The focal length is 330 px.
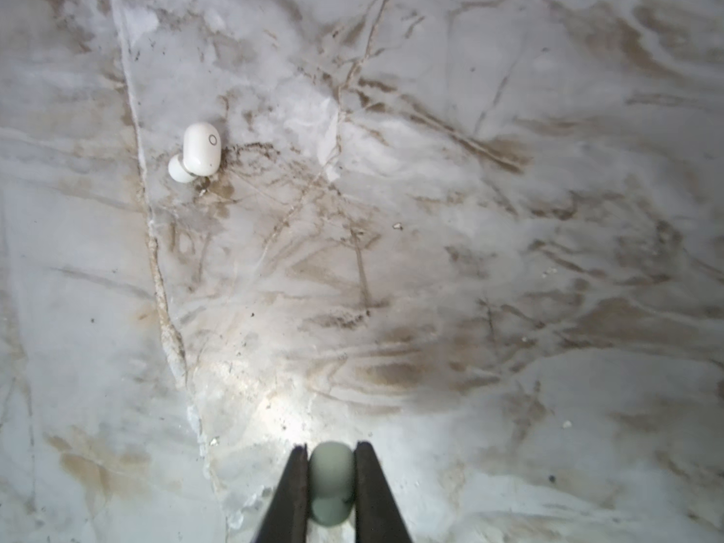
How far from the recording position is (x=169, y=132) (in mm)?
149

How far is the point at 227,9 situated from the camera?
14.8cm

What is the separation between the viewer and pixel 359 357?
0.480 feet

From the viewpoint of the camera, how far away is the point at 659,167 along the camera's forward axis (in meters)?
0.14

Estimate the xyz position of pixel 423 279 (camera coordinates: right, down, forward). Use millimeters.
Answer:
(26, 3, 145)

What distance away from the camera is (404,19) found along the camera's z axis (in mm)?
145

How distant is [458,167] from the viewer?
0.474 feet

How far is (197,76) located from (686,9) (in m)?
0.20

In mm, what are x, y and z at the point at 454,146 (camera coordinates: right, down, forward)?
(39, -50, 145)

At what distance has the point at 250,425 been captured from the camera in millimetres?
148

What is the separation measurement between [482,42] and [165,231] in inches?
6.37

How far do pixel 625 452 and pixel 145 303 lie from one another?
21.8cm

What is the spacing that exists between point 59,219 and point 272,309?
119mm

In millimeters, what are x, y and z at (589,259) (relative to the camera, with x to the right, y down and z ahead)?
(92, -4, 143)

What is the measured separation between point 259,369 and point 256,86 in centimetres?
12.3

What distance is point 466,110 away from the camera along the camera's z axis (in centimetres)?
14.4

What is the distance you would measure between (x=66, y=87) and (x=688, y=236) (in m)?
0.28

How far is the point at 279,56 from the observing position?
5.80 inches
